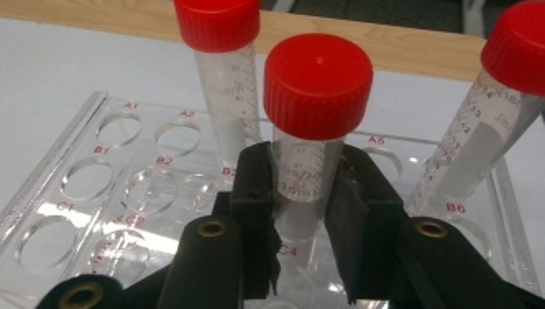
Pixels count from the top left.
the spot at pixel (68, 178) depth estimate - 12.0 cm
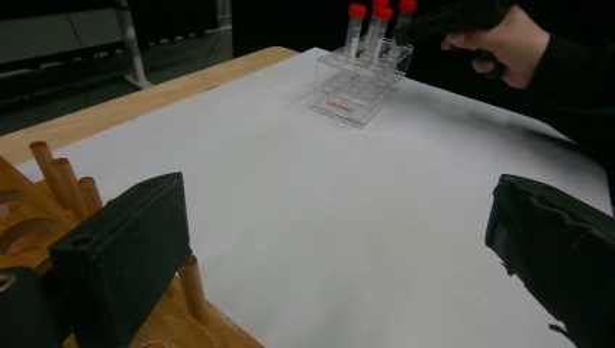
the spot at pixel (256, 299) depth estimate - 22.0 cm
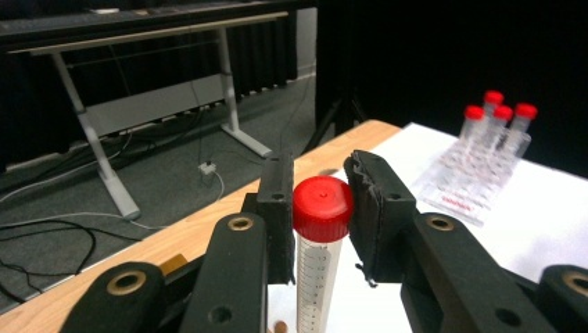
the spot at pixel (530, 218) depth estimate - 40.2 cm
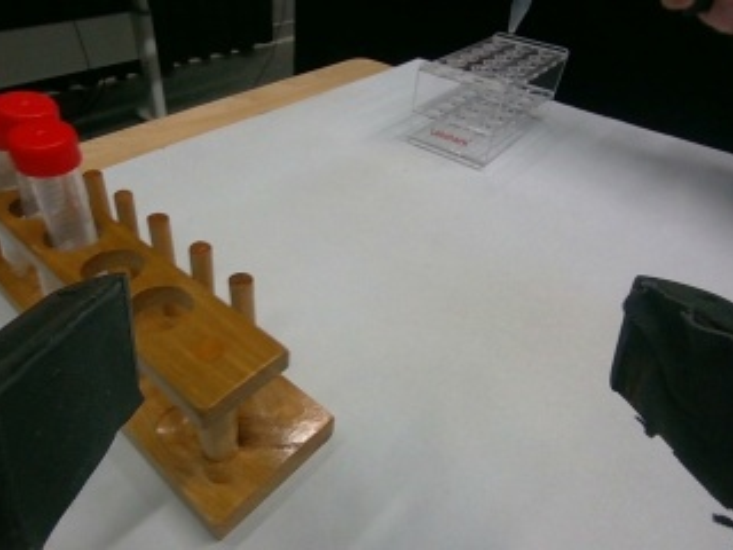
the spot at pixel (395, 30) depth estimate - 137.8 cm
